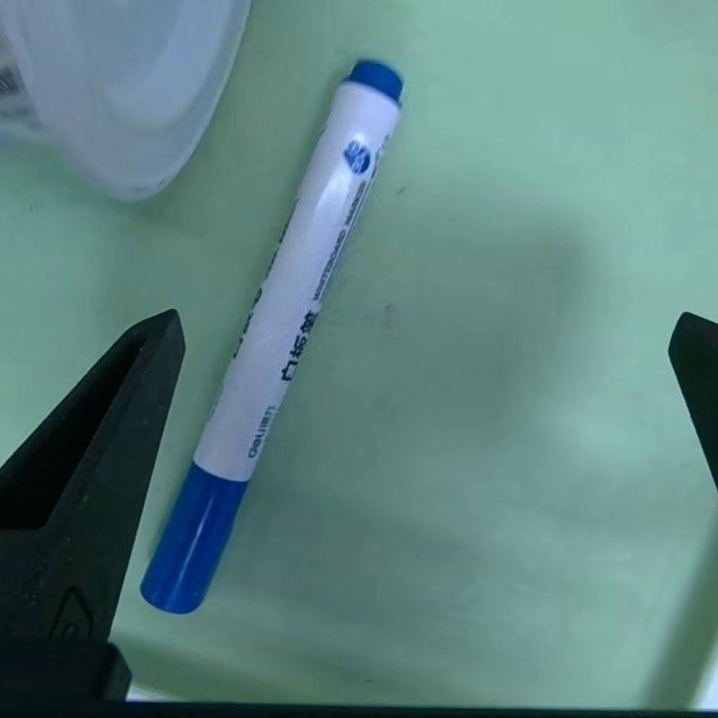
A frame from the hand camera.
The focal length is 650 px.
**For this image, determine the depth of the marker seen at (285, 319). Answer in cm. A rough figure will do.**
16 cm

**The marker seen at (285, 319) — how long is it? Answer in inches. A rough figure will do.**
6 in

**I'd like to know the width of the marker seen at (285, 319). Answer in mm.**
15 mm

